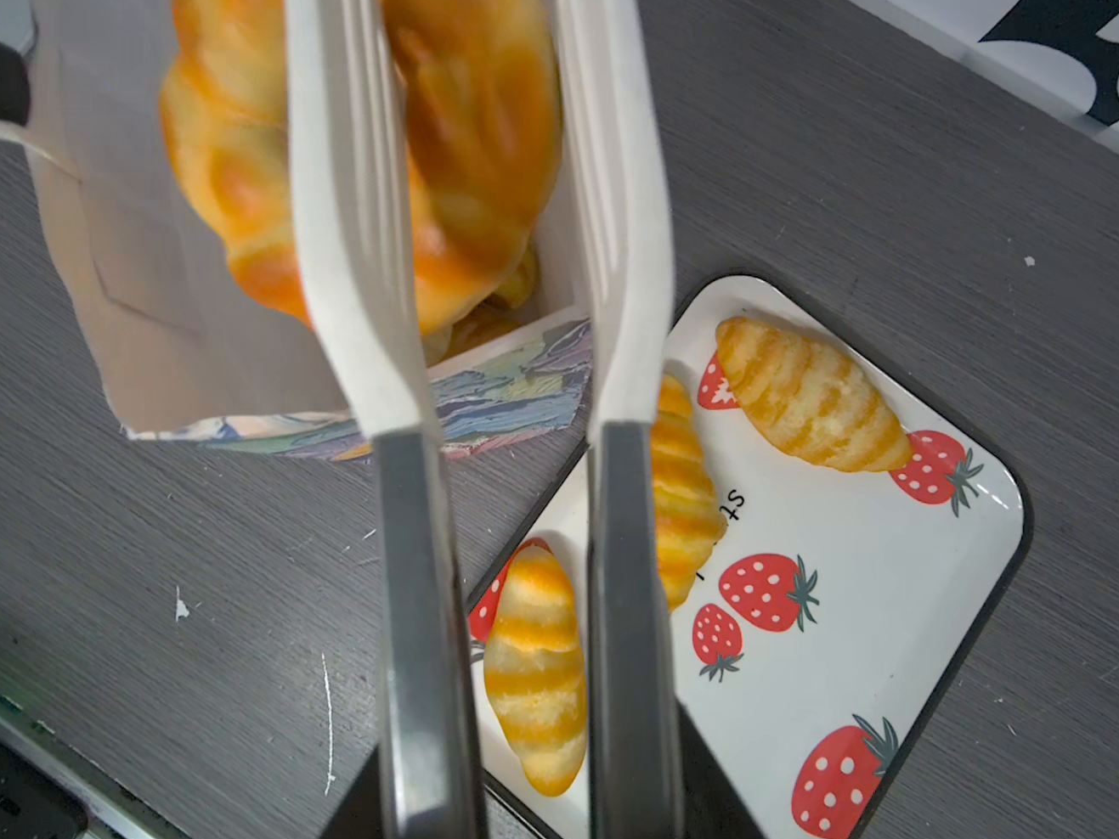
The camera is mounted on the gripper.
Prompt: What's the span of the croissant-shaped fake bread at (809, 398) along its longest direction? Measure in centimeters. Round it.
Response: Approximately 11 centimeters.

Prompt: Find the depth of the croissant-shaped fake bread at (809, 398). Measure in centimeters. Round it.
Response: I'd estimate 35 centimeters.

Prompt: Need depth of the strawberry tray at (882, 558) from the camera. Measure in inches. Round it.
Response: Estimated at 15 inches.

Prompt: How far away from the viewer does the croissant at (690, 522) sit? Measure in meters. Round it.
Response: It's about 0.33 meters away.

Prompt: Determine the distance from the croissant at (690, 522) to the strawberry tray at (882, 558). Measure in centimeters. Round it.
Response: Roughly 15 centimeters.

